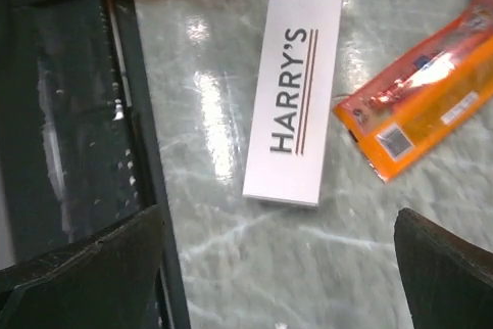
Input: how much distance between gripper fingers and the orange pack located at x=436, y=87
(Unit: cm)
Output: 20.8cm
